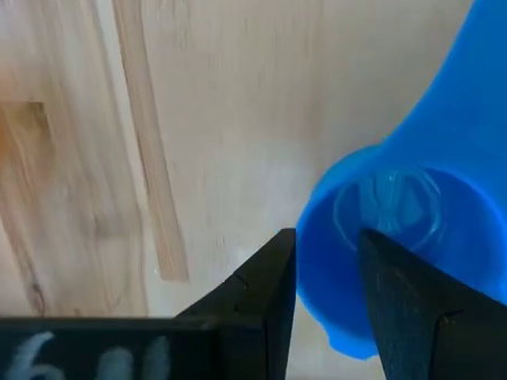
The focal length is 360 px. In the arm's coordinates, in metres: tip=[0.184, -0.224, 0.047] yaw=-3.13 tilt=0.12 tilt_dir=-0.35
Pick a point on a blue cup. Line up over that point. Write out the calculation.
Blue cup: at (407, 220)
Spot straight below the gripper: (333, 218)
Offset right in the picture ≈ 0.028 m
Offset up in the picture ≈ -0.003 m
Picture right, in the arm's axes = (cos(yaw), sin(yaw)) = (cos(-3.13), sin(-3.13)) = (-1.000, -0.012)
Picture up, in the arm's axes = (-sin(yaw), cos(yaw)) = (0.012, -1.000)
Move = offset right · picture right + offset up · picture up = 0.028 · (-1.000, -0.012) + (-0.003) · (0.012, -1.000) = (-0.028, 0.003) m
Goal = tip + move = (0.184, -0.224) + (-0.028, 0.003) = (0.156, -0.221) m
Length of the move = √((-0.028)² + 0.003²) = 0.028 m
Lined up to begin with (within 0.02 m)? 0.028 ≥ 0.02, so no
